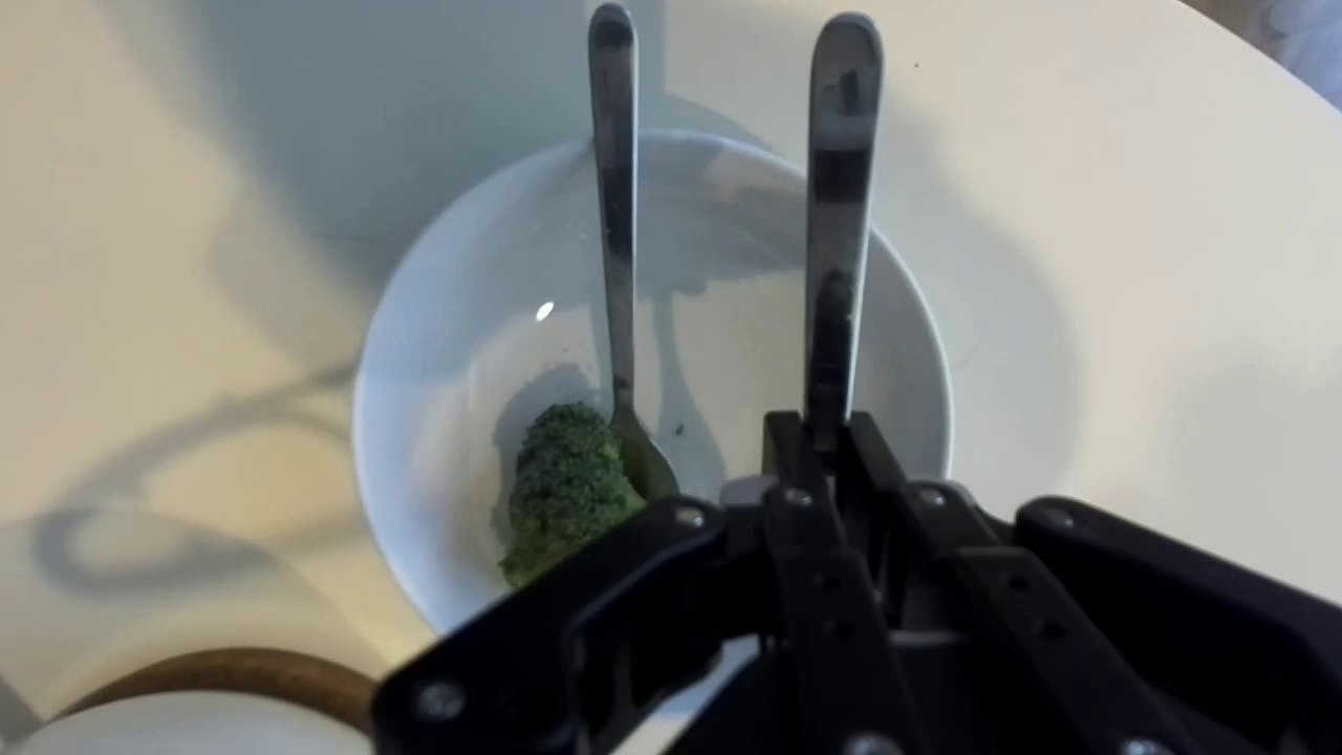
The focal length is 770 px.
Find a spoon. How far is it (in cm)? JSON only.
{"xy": [645, 462], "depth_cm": 27.1}
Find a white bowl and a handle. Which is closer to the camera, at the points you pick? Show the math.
White bowl: pixel (486, 333), depth: about 27.1 cm
Handle: pixel (845, 64), depth: about 14.7 cm
Depths: 14.7 < 27.1
Closer to the camera: handle
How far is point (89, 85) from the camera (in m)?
0.26
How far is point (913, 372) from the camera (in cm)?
27.0
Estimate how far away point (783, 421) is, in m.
0.16
